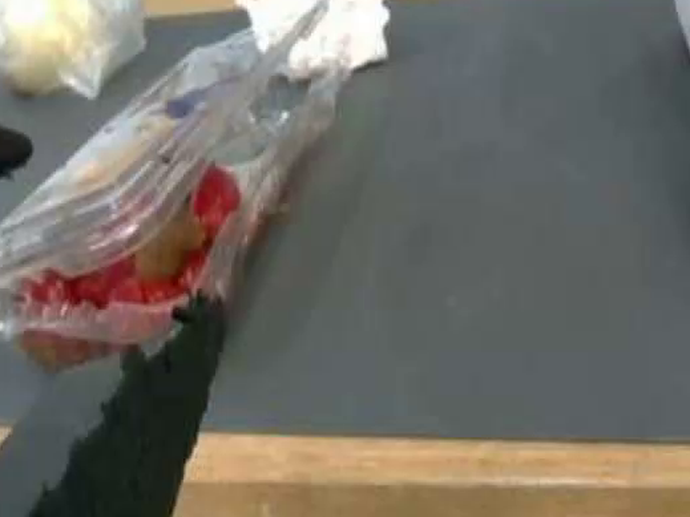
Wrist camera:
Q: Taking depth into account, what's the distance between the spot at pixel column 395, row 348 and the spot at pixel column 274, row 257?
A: 0.08 m.
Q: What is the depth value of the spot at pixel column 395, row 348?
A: 0.26 m.
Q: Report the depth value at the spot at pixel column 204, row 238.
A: 0.28 m.
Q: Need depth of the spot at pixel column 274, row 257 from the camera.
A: 0.32 m.
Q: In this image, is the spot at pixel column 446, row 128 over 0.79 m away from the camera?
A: No.
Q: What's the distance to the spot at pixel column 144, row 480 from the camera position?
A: 0.10 m.
